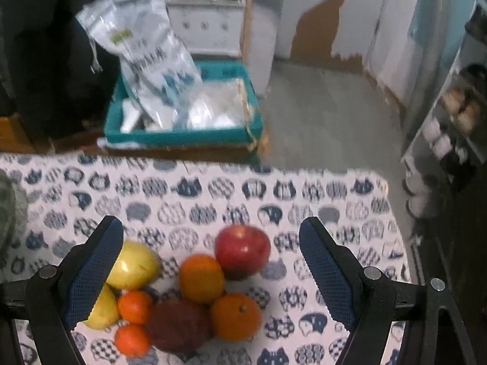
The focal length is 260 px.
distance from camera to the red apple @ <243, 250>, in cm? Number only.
28.9
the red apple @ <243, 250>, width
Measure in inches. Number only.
2.8
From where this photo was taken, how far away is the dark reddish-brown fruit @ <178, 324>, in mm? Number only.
225
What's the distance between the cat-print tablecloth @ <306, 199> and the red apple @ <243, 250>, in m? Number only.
0.165
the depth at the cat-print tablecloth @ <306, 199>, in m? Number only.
0.398
